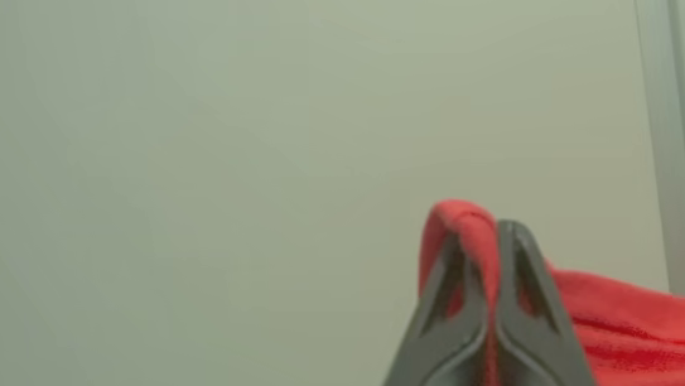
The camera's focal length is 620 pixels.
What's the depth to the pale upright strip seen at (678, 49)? ~45.4 cm.
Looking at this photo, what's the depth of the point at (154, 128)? ~51.1 cm.
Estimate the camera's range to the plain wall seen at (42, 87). ~51.8 cm.
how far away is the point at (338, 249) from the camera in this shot ~49.3 cm.
